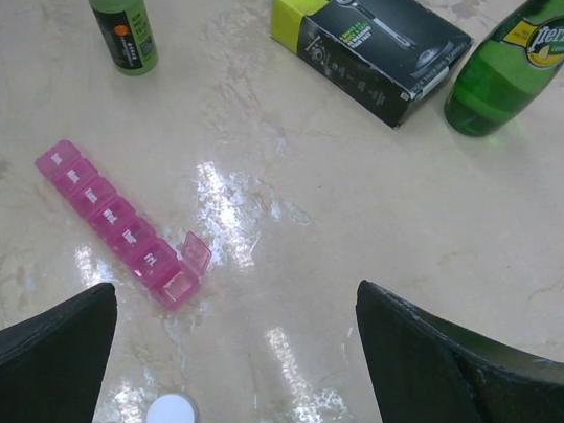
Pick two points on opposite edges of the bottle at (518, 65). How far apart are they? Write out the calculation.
Real span: about 6.4 cm
Opposite edges: (489, 36), (542, 89)
Span in the image = sqrt((542 - 489)^2 + (89 - 36)^2) = 75 px
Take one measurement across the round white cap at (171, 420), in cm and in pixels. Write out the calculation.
Real span: about 3.8 cm
Opposite edges: (147, 420), (195, 420)
Span in the image = 195 - 147 = 48 px
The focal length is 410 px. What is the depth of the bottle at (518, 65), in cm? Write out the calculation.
Depth = focal length * real span / span in the image = 410 * 6.4 / 75 = 35.0 cm
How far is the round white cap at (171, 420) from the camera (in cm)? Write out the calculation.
Depth = focal length * real span / span in the image = 410 * 3.8 / 48 = 32.5 cm
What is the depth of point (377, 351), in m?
0.126
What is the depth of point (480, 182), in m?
0.399
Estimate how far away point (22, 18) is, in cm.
48.4
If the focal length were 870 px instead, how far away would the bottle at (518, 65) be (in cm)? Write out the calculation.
Depth = focal length * real span / span in the image = 870 * 6.4 / 75 = 74.2 cm
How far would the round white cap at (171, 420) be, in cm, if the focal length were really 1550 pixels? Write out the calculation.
Depth = focal length * real span / span in the image = 1550 * 3.8 / 48 = 122.7 cm
